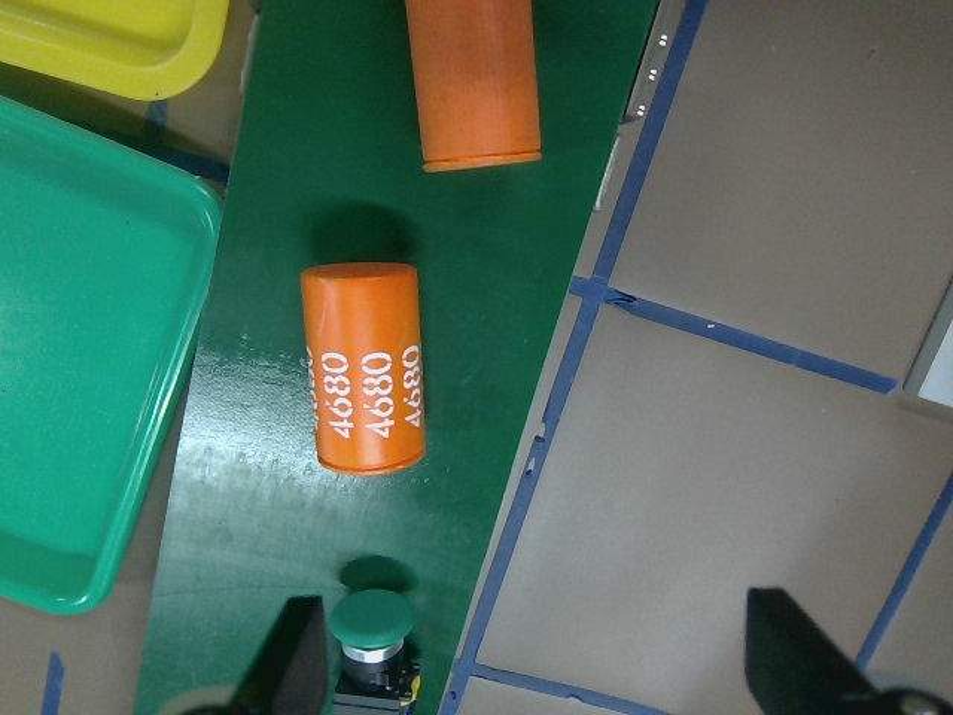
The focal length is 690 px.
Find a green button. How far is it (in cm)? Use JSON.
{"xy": [373, 618], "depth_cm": 31.7}
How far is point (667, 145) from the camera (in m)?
0.357
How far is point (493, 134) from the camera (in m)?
0.246
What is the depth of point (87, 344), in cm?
36.5
